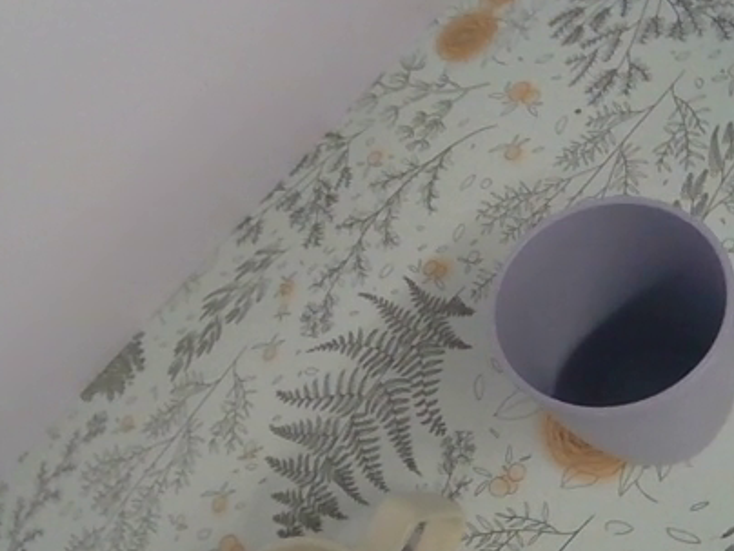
Input: Depth estimate for the surface at column 117, row 42, please. Roughly is fine. Spell it out.
Output: forty-one centimetres
Input: what depth is the surface at column 551, row 184 at
Roughly is fine. Spell it out.
Output: forty-two centimetres
Input: Distance between the surface at column 551, row 184 and the surface at column 37, row 350 please
Roughly is fine. Spell it out.
Output: thirty-two centimetres
Input: How far into the scene is the surface at column 333, row 210, counting from the camera? Roughly is fine. Spell it out.
Output: forty-eight centimetres
